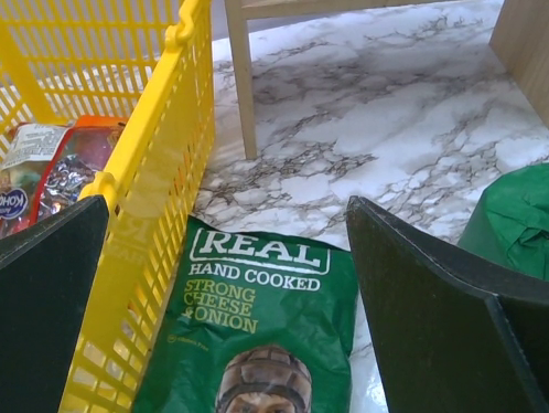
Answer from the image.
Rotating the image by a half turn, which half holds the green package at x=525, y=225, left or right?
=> left
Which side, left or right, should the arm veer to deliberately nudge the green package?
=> right
